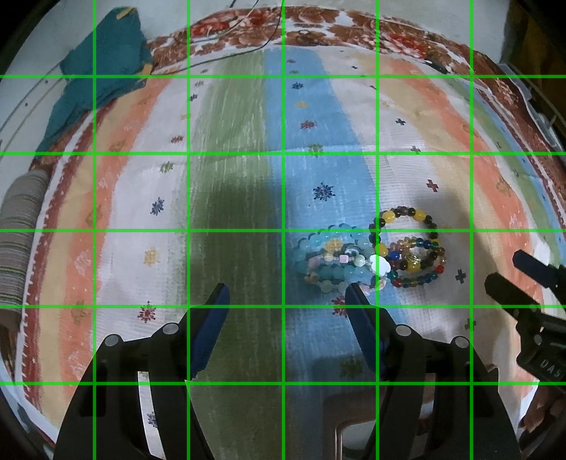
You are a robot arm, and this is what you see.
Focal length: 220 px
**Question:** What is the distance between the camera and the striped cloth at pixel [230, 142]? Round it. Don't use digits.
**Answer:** Twenty-six centimetres.

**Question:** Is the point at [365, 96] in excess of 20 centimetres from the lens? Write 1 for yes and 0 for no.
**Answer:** 1

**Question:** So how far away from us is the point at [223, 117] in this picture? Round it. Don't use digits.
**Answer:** Twenty-eight centimetres.

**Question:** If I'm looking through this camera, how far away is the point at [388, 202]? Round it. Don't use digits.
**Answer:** Twenty-two centimetres.

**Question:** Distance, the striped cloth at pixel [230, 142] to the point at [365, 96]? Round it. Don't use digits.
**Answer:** Twenty-four centimetres.

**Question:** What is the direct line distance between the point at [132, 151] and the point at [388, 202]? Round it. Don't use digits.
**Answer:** Thirty-seven centimetres.

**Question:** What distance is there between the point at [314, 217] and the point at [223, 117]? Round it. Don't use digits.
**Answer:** Twenty-one centimetres.

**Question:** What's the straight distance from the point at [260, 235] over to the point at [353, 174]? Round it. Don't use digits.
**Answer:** Twelve centimetres.

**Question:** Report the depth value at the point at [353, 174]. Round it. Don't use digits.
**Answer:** Twenty-three centimetres.

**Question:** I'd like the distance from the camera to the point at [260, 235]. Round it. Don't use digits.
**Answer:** Twenty-one centimetres.

